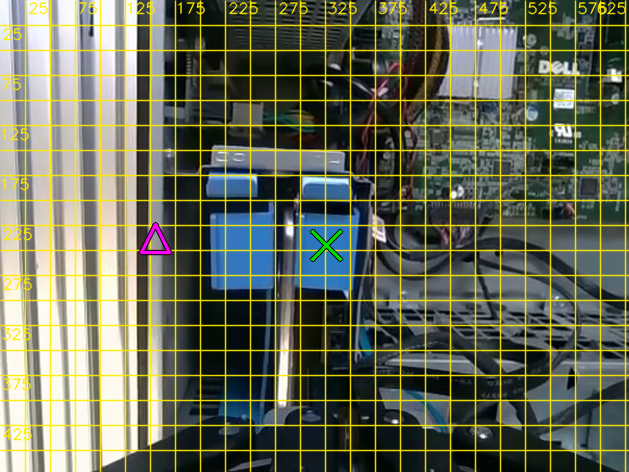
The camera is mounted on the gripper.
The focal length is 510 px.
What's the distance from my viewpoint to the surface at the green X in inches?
6.8 inches.
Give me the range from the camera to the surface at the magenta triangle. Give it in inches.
6.0 inches.
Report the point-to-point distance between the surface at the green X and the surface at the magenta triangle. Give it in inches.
2.2 inches.
